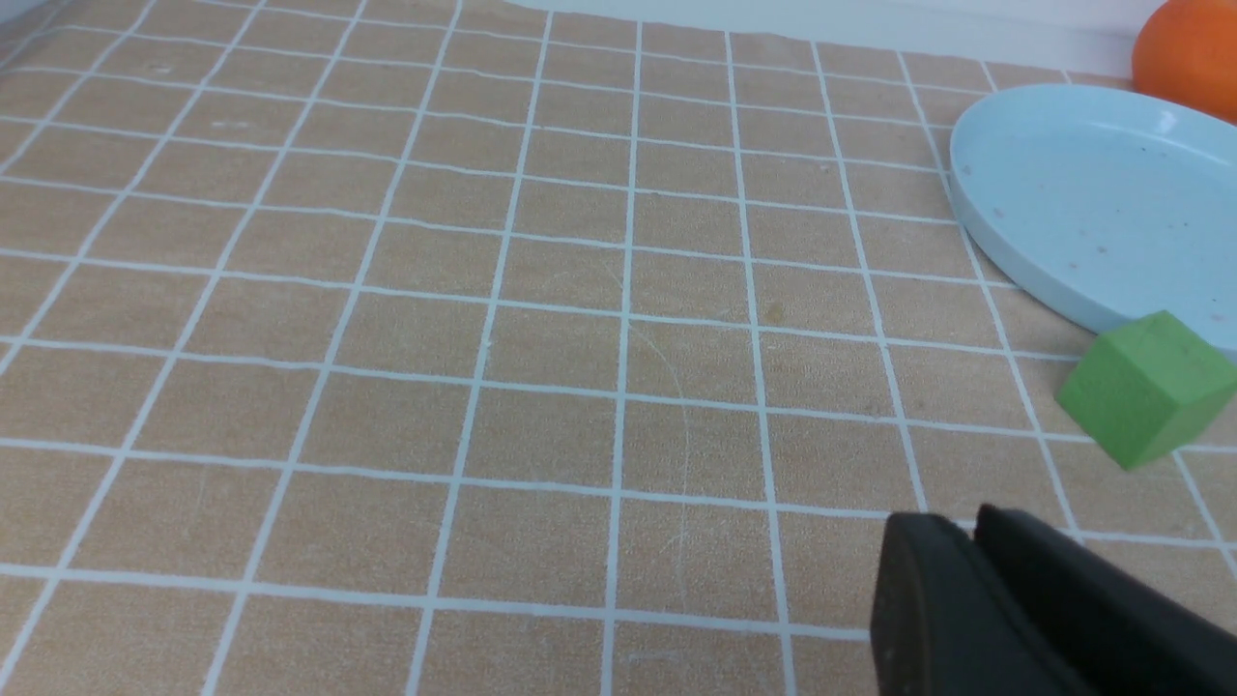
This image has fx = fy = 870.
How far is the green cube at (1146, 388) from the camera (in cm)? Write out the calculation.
Physical span ≈ 4.7 cm
Edge pixels: (1099, 443), (1194, 333)
Span in the image = √((1194 - 1099)² + (443 - 333)²) = 145 px
Depth = focal length × physical span / span in the image = 870 × 4.7 / 145 = 28.2 cm
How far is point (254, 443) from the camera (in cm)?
25.9
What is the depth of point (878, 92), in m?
0.47
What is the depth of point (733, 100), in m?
0.44
